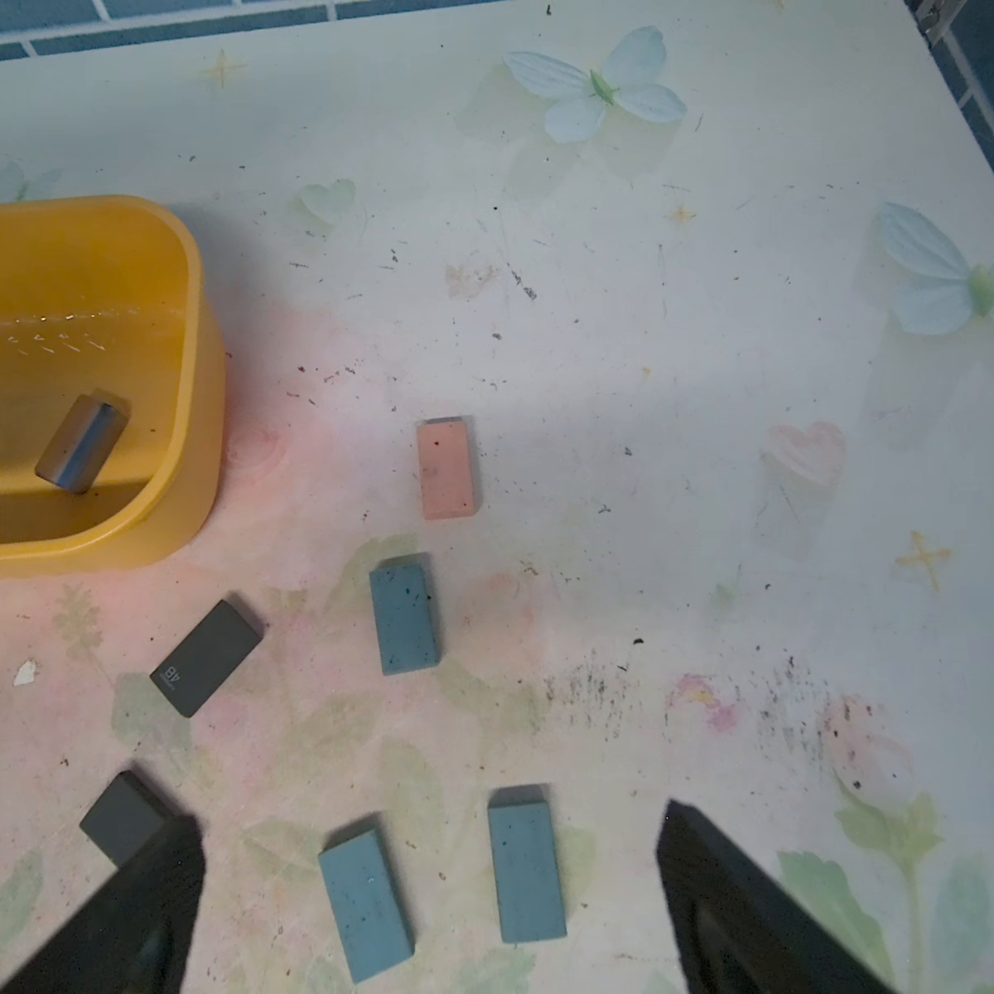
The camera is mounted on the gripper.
With the camera held level facing south, which way from centre lies the striped eraser, east or west?
east
Would you disagree or agree with calling it a mistake to say the striped eraser is right of the gripper from the camera's view?
agree
